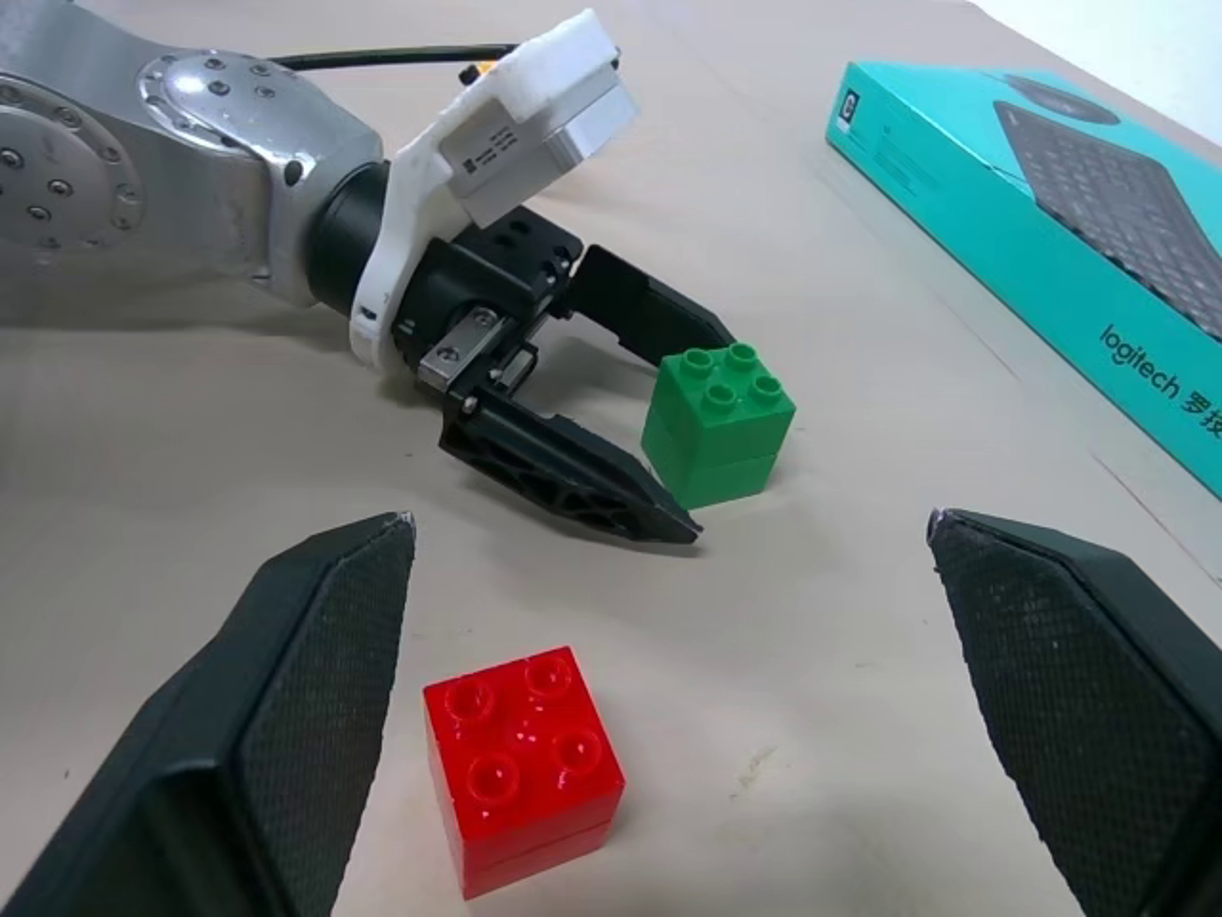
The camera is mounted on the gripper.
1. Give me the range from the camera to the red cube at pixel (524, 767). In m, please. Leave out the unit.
0.129
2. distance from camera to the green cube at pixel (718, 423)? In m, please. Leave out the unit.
0.201
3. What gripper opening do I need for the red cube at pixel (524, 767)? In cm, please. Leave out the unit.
3.1
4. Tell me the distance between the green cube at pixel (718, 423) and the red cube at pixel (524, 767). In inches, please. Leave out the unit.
4.1
